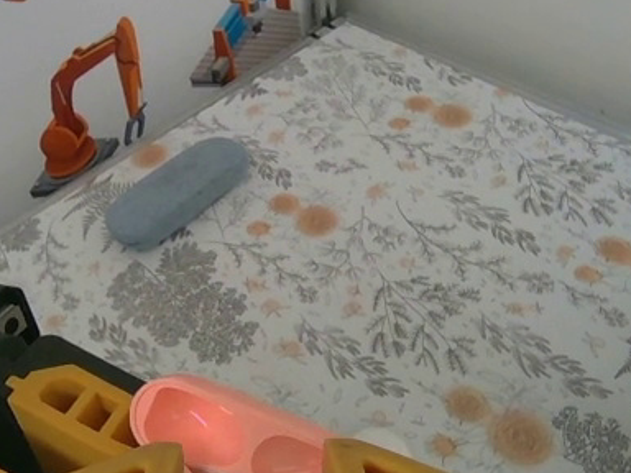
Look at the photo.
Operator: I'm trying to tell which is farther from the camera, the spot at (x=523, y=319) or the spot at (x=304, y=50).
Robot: The spot at (x=304, y=50)
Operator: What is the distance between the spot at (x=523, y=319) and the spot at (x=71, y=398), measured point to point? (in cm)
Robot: ~42.9 centimetres
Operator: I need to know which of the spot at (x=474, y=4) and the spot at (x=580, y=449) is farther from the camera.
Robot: The spot at (x=474, y=4)
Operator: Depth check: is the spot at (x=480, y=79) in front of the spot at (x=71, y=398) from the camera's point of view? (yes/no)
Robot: No
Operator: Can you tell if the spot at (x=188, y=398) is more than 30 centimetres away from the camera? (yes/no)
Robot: No
